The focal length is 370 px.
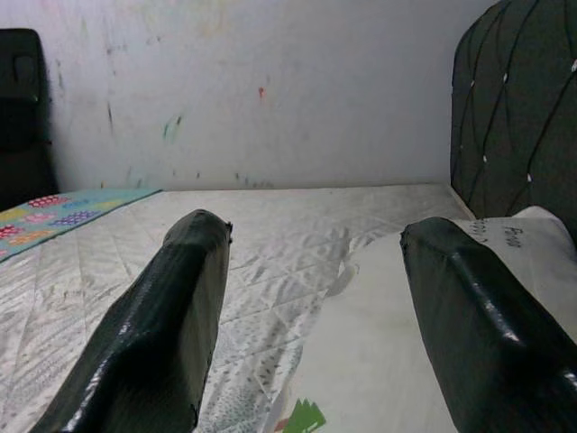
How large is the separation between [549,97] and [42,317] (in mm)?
954

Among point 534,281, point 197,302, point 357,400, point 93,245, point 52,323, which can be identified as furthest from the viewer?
point 93,245

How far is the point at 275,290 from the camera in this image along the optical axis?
72.2 cm

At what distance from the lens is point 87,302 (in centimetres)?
73.6

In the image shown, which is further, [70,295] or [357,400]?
[70,295]

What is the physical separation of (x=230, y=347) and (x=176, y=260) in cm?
53.6

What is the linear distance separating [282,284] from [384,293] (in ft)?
1.349

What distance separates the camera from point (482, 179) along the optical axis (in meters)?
0.920

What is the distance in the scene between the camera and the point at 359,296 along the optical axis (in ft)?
1.159

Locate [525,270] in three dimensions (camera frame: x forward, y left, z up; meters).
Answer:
(0.408, -0.259, -0.063)

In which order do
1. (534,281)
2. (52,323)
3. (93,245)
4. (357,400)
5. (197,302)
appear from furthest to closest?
(93,245) > (52,323) > (534,281) > (357,400) > (197,302)

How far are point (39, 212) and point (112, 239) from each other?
58.3 centimetres

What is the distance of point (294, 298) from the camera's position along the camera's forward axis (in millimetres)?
691

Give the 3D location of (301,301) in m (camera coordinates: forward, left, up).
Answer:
(0.680, -0.021, -0.162)

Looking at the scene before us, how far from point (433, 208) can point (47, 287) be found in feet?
3.382

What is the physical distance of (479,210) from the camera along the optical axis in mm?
957

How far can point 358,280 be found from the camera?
384 mm

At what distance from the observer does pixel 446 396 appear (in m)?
0.081

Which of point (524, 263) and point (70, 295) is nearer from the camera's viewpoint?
point (524, 263)

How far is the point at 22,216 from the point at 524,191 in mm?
1625

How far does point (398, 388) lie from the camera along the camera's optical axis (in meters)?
0.250

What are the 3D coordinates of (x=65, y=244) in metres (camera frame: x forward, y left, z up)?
(1.103, 0.673, -0.092)
